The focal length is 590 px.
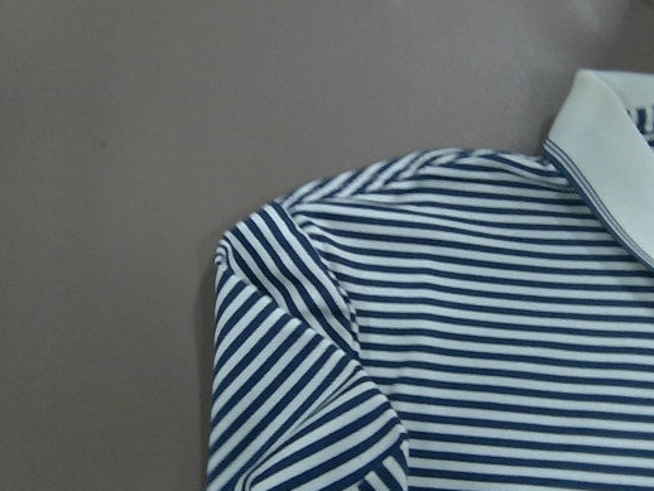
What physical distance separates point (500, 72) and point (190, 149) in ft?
0.47

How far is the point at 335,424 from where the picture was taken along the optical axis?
0.633ft

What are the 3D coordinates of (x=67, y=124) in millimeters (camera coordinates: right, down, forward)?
(-107, -50, 246)

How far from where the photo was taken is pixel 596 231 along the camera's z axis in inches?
9.63

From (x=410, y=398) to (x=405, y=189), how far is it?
85mm

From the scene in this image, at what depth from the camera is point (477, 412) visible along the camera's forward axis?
0.697 ft

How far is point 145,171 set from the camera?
24.1 cm

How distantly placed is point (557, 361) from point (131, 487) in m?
0.16

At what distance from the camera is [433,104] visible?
10.33 inches

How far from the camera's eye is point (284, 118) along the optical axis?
10.01 inches

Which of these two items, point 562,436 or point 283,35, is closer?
point 562,436

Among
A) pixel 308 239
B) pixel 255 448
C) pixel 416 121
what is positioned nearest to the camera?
pixel 255 448

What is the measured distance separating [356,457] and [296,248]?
79 mm

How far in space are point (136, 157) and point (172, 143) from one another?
1.5 centimetres

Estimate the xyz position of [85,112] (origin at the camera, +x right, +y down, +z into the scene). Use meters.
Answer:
(-0.101, -0.055, 0.249)

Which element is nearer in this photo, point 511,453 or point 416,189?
point 511,453

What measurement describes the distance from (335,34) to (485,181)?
0.318ft

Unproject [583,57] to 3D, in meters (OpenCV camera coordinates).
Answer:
(0.120, -0.088, 0.278)

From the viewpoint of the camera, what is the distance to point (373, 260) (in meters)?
0.23

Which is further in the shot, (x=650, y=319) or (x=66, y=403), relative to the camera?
(x=650, y=319)

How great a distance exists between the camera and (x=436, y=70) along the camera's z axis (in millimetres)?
269

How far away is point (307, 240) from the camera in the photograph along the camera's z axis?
8.86 inches

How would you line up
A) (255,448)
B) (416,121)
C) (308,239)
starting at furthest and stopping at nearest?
(416,121), (308,239), (255,448)
